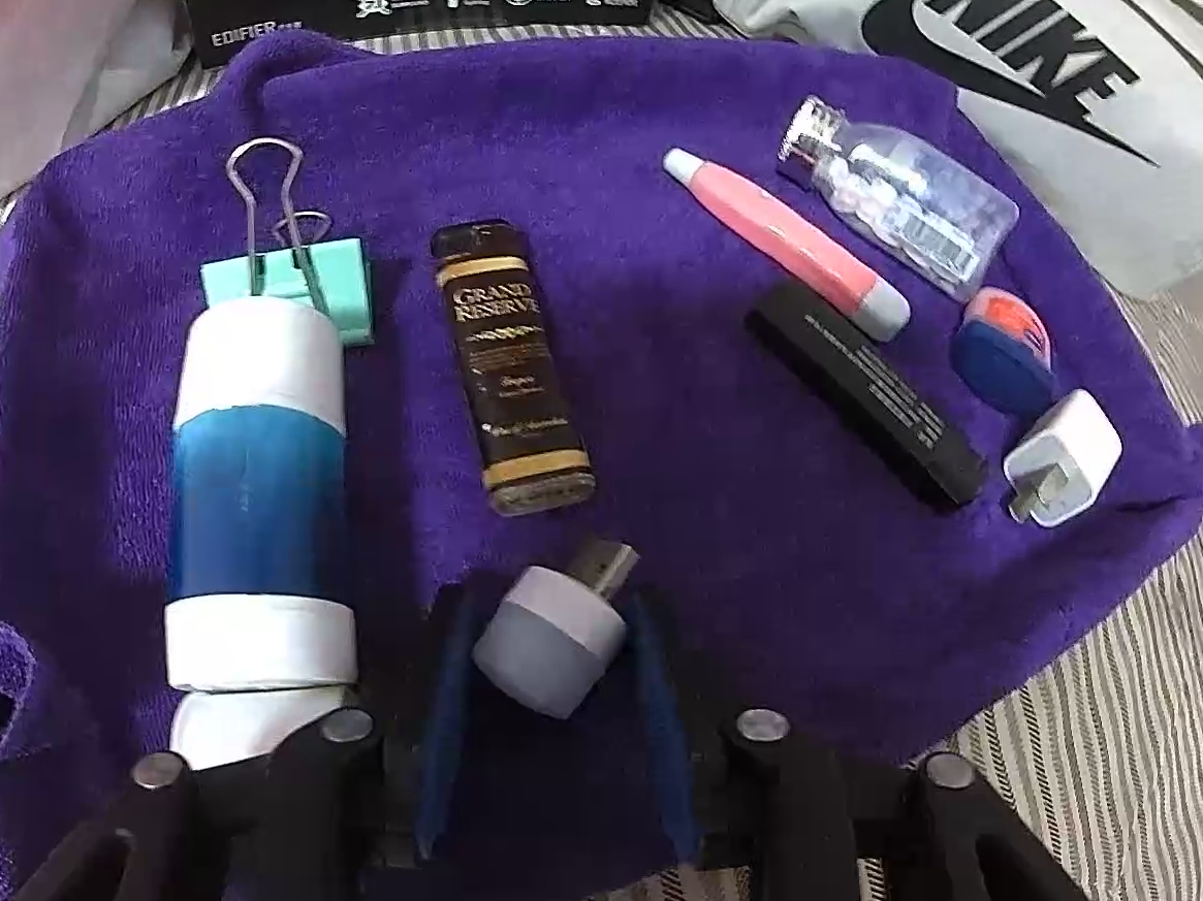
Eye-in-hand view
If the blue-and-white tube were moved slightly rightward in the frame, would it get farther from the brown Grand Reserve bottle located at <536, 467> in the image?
No.
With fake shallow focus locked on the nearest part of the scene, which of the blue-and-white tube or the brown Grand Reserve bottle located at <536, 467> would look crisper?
The blue-and-white tube.
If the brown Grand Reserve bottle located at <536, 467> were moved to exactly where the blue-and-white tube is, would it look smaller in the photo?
No.
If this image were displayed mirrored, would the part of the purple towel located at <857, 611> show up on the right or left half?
Left.
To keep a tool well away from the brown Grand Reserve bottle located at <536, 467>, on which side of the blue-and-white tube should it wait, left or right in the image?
Left.
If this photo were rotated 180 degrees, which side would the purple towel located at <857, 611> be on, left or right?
Left.
